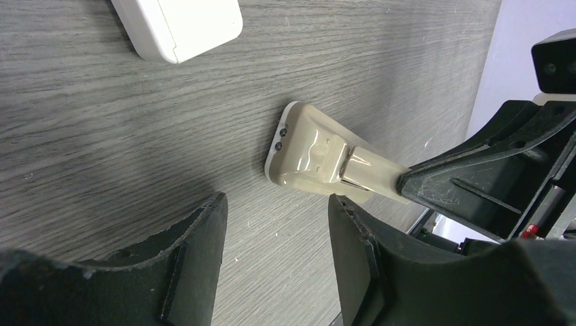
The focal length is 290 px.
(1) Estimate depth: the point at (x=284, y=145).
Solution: 161mm
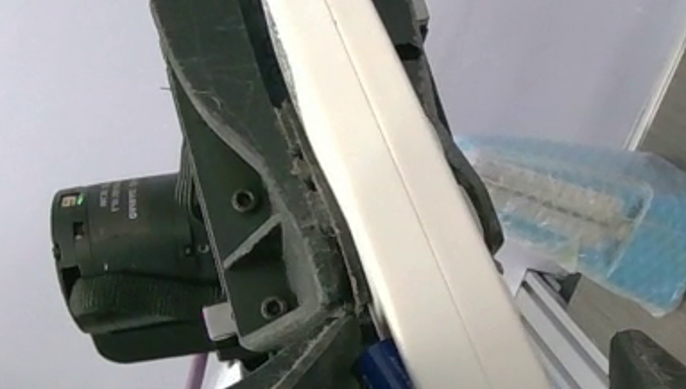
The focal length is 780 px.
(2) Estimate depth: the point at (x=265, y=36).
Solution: 220mm
